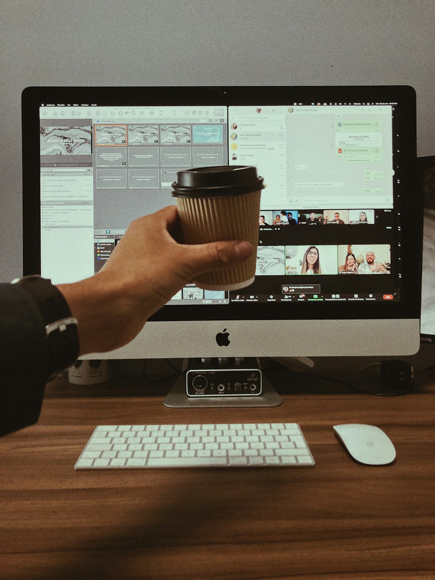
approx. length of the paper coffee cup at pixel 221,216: 0.122 m
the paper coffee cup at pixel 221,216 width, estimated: 0.079 m
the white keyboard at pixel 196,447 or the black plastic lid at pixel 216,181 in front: The black plastic lid
